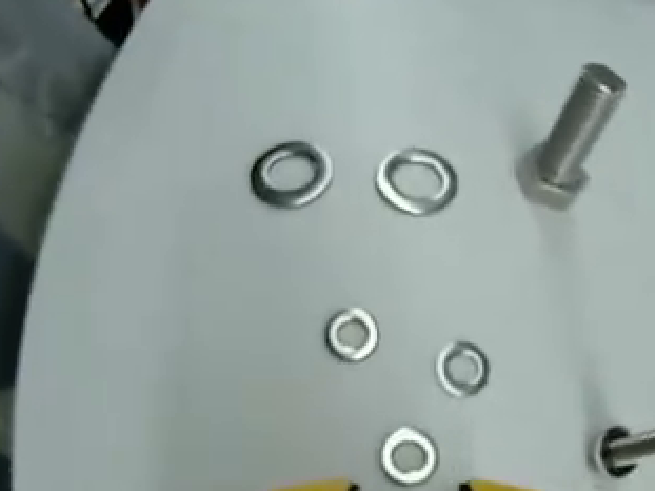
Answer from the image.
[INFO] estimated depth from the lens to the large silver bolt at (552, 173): 0.178 meters.
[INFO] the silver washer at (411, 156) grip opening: 0.034 meters.
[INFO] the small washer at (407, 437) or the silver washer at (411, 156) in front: The small washer.
